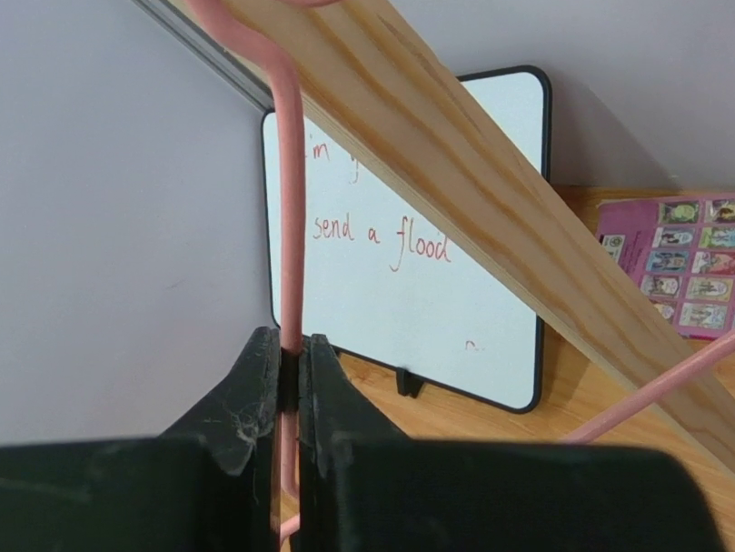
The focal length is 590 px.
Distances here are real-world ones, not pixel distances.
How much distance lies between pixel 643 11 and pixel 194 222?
0.535 m

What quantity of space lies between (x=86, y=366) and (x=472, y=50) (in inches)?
21.50

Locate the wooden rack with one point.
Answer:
[488, 174]

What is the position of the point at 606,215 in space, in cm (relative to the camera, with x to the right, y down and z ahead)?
(23.2, -6.0, 60.7)

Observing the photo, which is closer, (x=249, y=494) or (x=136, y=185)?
(x=249, y=494)

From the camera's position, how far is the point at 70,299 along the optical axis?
647mm

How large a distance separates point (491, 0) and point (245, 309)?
1.678 feet

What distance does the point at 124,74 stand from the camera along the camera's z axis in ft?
2.153

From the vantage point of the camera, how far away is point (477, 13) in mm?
474

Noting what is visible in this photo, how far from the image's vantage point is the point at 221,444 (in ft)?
0.248

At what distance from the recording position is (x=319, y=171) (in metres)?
0.704

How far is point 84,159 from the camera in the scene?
63.8 centimetres

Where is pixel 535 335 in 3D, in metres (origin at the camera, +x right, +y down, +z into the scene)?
(0.142, 0.051, 0.523)

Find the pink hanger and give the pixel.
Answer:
[286,202]

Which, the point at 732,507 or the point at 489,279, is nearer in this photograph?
the point at 732,507

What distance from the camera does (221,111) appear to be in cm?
74.7

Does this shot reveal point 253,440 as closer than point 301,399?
Yes

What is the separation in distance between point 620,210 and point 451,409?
257 millimetres

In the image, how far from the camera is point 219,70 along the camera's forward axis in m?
0.729
